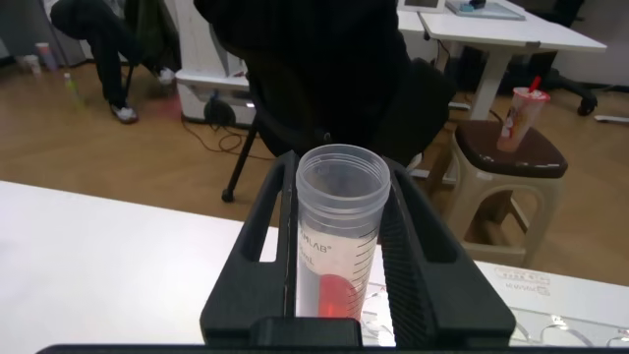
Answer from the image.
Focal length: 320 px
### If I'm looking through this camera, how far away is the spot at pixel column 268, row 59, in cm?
About 74.1 centimeters

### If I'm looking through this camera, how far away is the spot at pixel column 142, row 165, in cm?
About 163.0 centimeters

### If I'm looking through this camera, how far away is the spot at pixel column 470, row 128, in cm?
About 106.9 centimeters

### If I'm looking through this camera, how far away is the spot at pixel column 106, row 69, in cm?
About 184.0 centimeters

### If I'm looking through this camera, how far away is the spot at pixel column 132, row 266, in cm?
About 30.4 centimeters

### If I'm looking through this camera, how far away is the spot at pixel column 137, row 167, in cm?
About 161.2 centimeters

